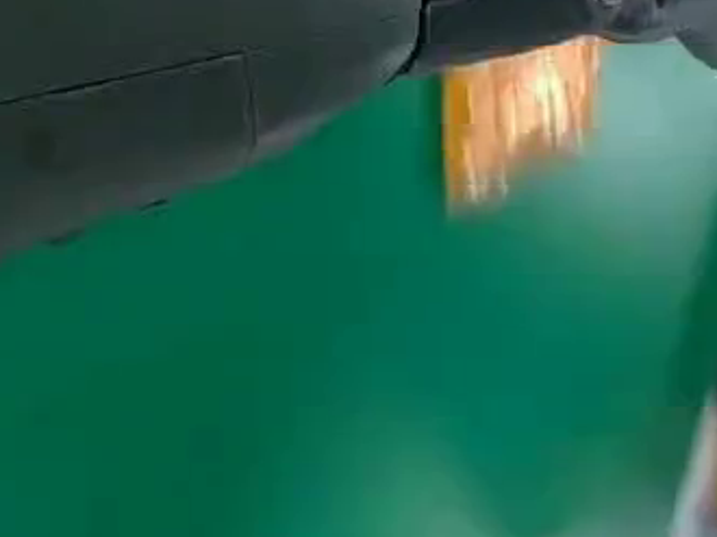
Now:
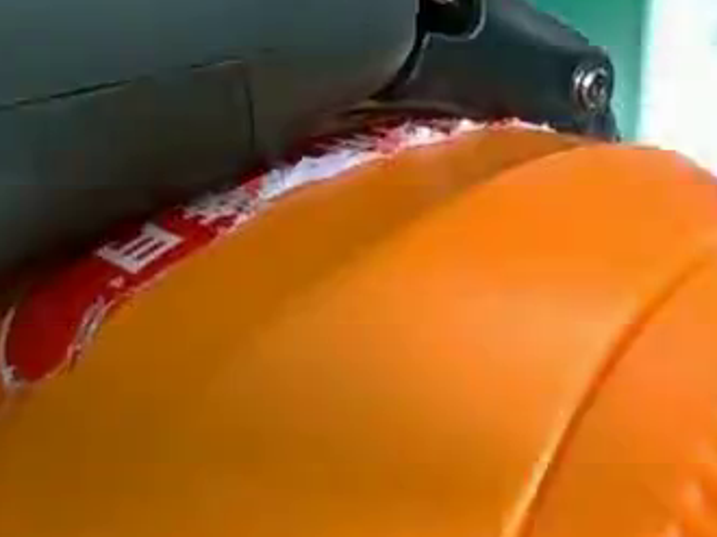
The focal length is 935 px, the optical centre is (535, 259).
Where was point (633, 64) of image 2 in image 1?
out of view
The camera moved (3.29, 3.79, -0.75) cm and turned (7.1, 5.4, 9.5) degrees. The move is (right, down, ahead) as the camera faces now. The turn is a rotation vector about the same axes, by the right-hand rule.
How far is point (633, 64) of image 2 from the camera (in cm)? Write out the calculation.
In image 1: out of view, so can't triangulate
Depth: about 84.1 cm
